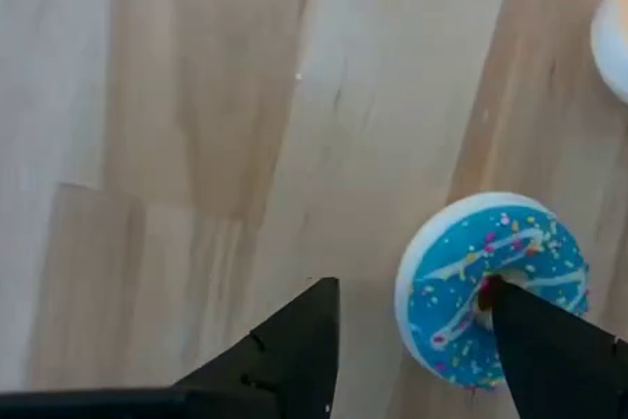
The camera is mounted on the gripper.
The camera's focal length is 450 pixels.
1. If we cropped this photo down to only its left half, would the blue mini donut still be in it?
no
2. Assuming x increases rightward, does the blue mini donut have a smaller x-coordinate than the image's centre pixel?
no
